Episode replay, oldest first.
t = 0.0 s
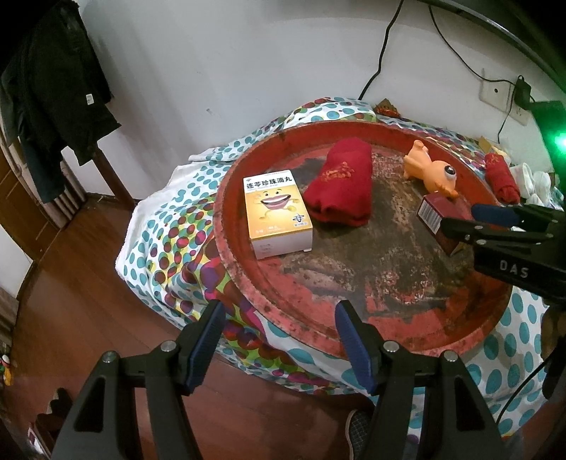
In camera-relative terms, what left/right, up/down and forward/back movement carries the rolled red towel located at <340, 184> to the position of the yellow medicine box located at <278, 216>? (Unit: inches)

2.0 inches left; 1.1 inches down; 0.2 inches forward

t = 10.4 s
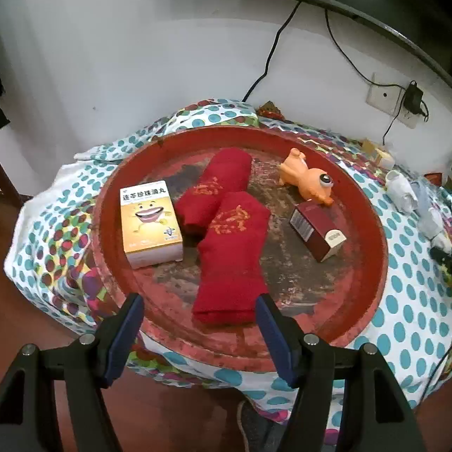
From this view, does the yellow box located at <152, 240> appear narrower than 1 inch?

nope

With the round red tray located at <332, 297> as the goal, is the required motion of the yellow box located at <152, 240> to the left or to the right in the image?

right

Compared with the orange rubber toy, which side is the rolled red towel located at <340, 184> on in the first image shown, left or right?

left

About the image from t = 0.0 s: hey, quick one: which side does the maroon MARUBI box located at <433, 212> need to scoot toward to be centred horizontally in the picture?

left

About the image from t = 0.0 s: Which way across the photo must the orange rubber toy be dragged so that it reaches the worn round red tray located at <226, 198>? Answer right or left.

left

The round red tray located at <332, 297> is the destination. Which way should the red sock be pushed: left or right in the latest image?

right

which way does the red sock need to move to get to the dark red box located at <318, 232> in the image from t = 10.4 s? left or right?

right

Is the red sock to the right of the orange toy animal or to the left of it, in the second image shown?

left

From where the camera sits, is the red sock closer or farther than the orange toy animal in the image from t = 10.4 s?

closer

